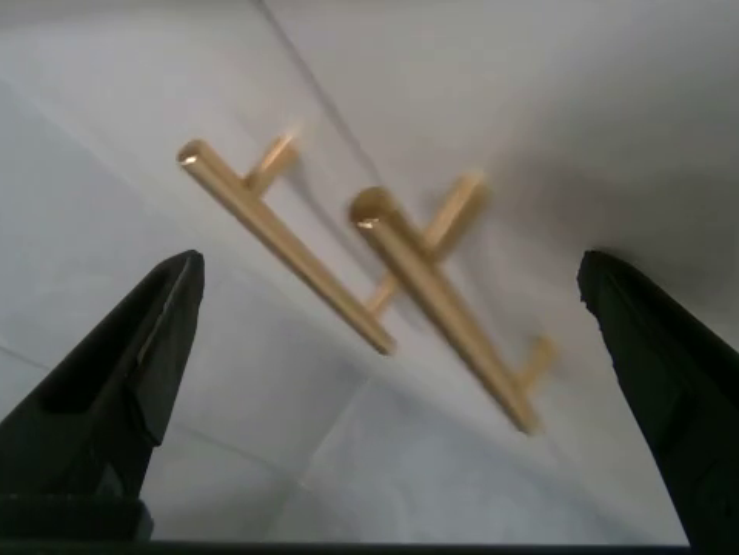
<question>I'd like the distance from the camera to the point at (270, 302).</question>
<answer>Roughly 27.9 inches.</answer>
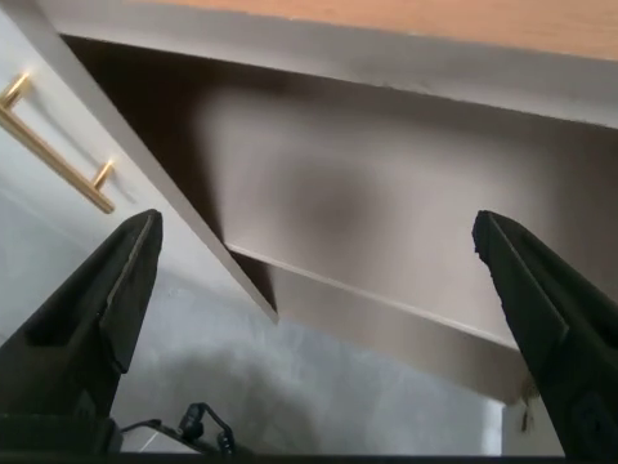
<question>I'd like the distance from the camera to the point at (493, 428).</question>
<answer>Roughly 28.1 inches.</answer>
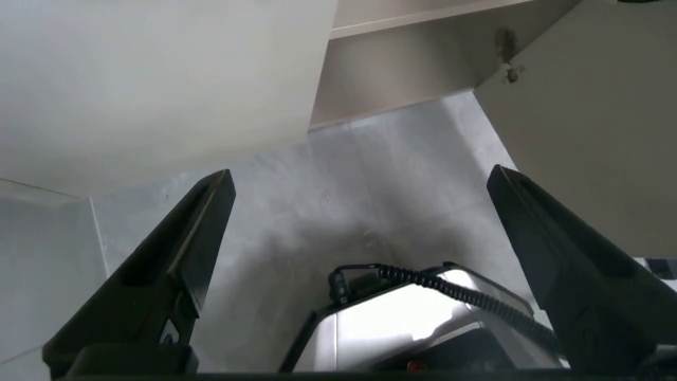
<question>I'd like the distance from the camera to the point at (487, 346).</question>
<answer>Roughly 20.5 inches.</answer>
